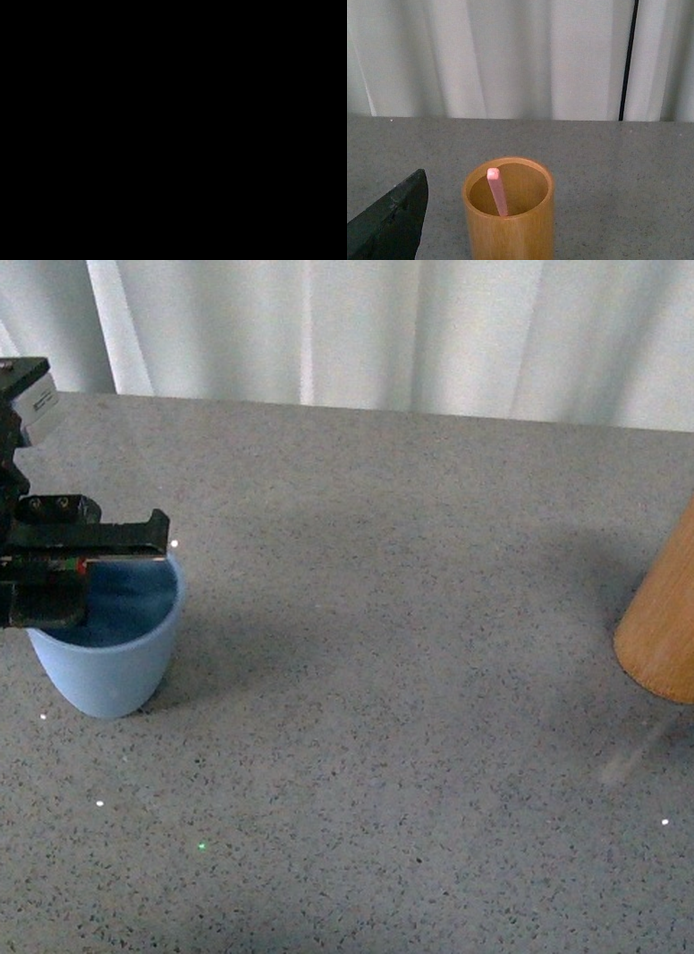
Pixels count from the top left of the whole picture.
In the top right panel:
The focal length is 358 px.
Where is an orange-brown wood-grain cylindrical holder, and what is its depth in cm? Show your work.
Position in the image: (509, 247)
Edge pixels: (469, 233), (553, 233)
Span in the image = 553 - 469 = 84 px
Actual span ≈ 7.6 cm
Distance from the camera = focal length × actual span / span in the image = 358 × 7.6 / 84 = 32.4 cm
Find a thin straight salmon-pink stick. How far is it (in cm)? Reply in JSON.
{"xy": [495, 192], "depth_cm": 23.9}
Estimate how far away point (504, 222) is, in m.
0.284
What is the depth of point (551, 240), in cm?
33.1
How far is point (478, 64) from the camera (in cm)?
59.0
